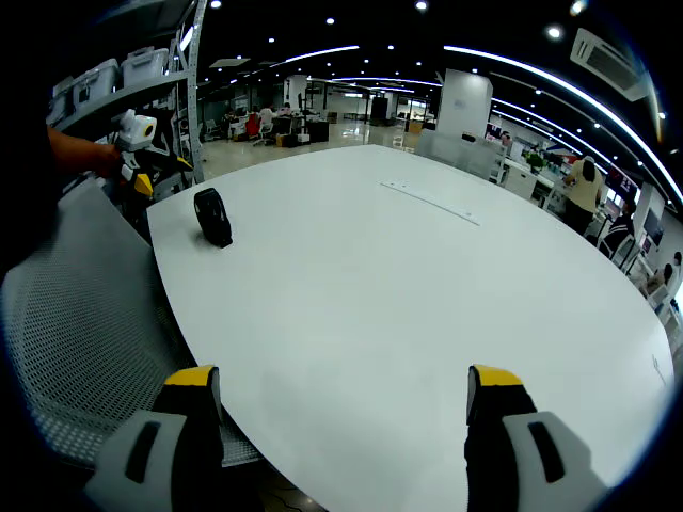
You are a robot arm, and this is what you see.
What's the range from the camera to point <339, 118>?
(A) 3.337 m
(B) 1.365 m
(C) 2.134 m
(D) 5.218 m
(D) 5.218 m
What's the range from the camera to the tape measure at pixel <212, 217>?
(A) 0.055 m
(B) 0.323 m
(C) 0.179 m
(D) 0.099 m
(B) 0.323 m
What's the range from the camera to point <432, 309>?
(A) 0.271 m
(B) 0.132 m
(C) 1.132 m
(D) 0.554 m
(A) 0.271 m
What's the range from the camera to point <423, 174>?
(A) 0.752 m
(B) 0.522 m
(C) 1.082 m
(A) 0.752 m
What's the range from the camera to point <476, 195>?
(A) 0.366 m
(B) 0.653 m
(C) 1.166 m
(B) 0.653 m
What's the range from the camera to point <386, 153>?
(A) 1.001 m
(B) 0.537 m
(A) 1.001 m
